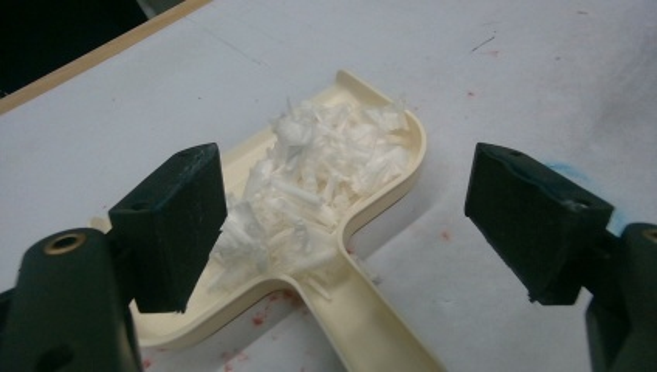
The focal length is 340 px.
In the actual world, the spot at (180, 99) is how far from the spot at (310, 230), in meters? -> approx. 0.178 m
Taking 0.1 m as the threshold, is the spot at (315, 95) beyond it from the camera? Reply YES or NO. -> YES
So how far away from us is the spot at (180, 99) in this picture, in meters? -> approx. 0.268 m
